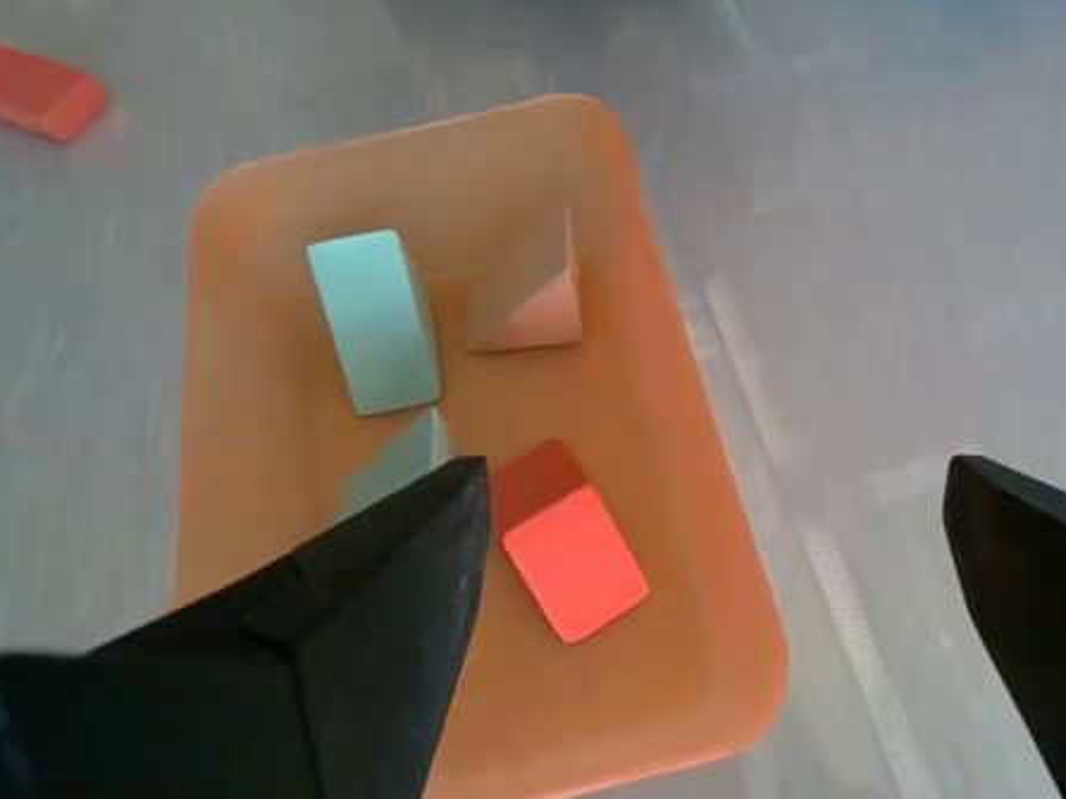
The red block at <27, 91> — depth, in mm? 325 millimetres
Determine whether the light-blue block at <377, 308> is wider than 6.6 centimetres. no
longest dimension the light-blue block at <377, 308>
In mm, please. 57 millimetres
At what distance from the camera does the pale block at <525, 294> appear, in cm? 24.9 centimetres
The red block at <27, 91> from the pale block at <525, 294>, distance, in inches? 10.0 inches
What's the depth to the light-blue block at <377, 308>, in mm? 247 millimetres
